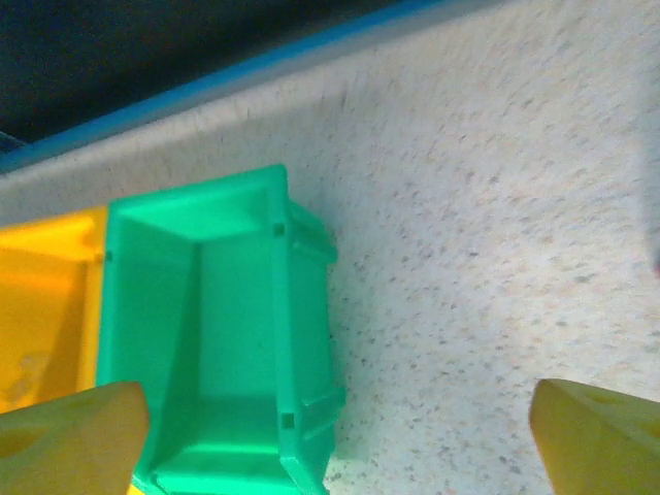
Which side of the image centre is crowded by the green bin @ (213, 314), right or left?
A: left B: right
A
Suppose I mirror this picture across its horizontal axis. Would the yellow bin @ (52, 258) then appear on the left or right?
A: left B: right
A
